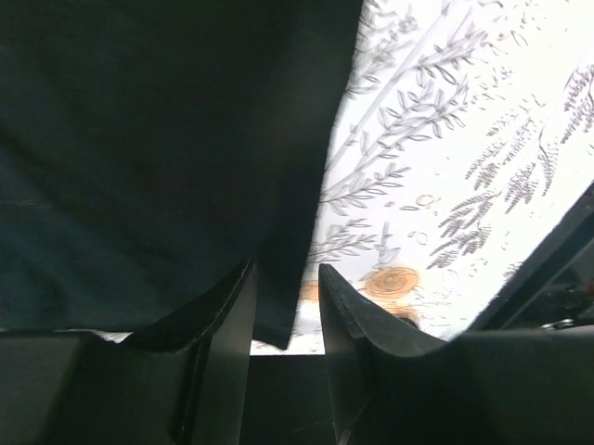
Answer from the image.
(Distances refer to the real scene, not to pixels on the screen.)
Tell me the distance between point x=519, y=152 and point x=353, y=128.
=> 61 mm.
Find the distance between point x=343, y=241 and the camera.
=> 158 mm.
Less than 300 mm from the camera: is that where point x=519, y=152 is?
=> Yes.
